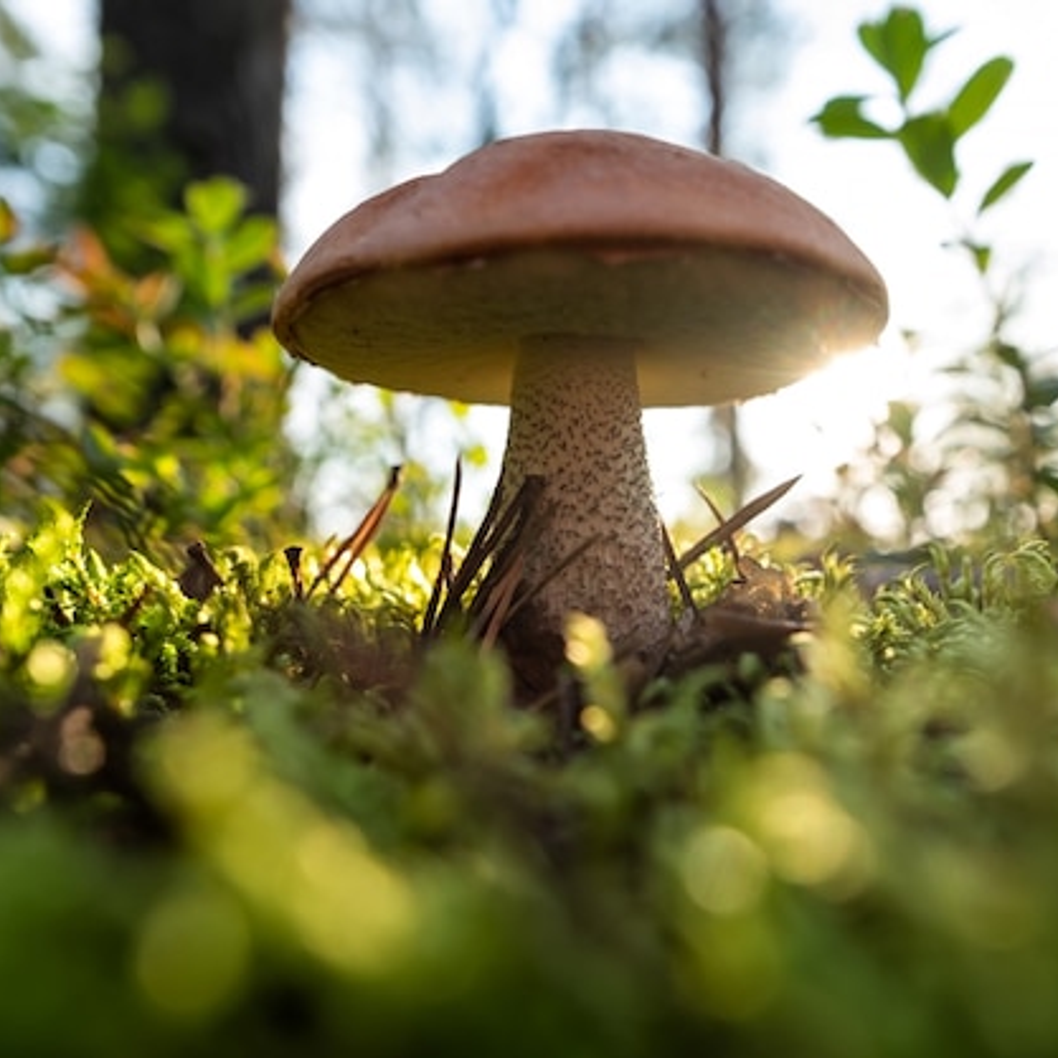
How far off is the mushroom stem seen at (584, 496) from whoever took this picture (cm)? Digits only. Answer: 23.3
How far off is the brown mushroom cap seen at (582, 275) from whoever took this picture (cm)? Digits only. Answer: 19.1
How far off is the spot at pixel (544, 455) from whoever took this picture (cm)? Digits only. Answer: 23.3
How far off is the spot at pixel (84, 907) from whoever took this picture (cm)? Digits only. Answer: 9.4
